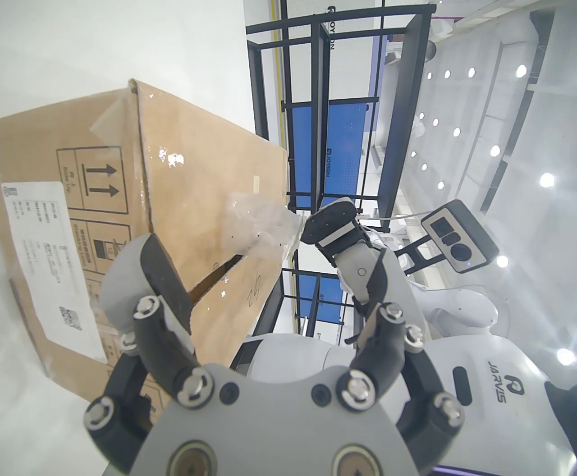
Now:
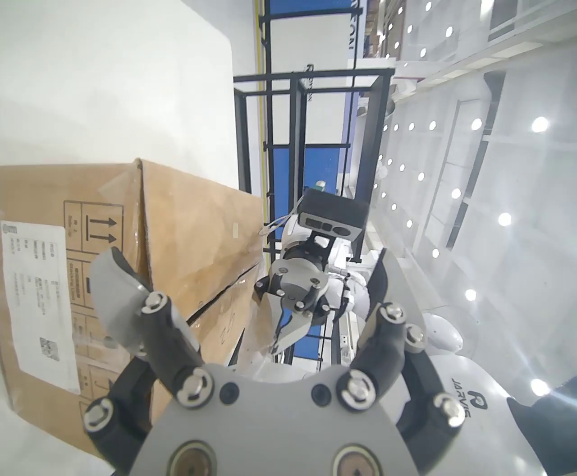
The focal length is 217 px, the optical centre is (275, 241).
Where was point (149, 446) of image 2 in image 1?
on the gripper
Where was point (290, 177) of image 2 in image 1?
[313, 141]
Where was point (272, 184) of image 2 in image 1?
[292, 148]
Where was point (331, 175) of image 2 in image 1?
[356, 134]
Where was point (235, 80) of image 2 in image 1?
[248, 31]
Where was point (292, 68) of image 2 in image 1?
[312, 12]
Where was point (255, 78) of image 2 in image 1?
[270, 27]
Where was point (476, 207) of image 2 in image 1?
[515, 166]
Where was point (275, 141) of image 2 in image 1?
[294, 100]
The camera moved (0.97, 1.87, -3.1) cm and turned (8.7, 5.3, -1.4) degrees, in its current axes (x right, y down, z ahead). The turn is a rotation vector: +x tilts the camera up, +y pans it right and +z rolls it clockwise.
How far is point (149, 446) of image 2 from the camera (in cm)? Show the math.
In image 1: it moves with the camera, so can't triangulate
Depth ≈ 4.6 cm
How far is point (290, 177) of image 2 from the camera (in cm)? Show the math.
In image 1: (313, 141)
Lens distortion: small
With the camera's turn undone = (313, 141) rotated by (-8.7, -5.3, 1.4) degrees = (293, 180)
Shift in x = 293 - 290 = 3 px, too small to triangulate
Depth ≈ 94.6 cm
